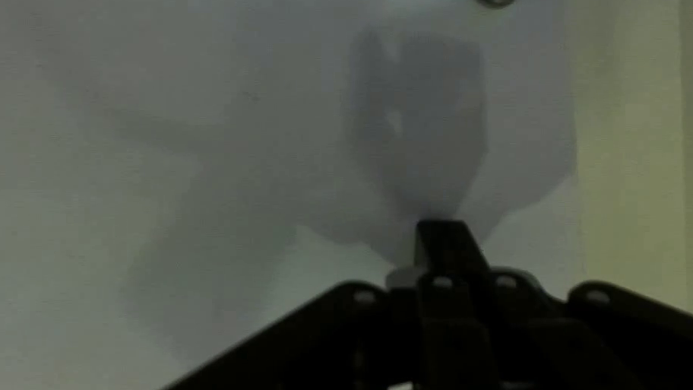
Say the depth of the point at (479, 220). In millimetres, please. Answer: 179 millimetres.
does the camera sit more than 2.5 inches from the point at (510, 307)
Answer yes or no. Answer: Yes.
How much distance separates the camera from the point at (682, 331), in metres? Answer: 0.108 metres.
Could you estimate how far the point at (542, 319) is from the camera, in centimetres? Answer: 10.7 centimetres.
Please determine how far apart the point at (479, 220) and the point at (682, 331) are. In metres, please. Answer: 0.076 metres.
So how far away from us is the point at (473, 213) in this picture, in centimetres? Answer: 17.8 centimetres.
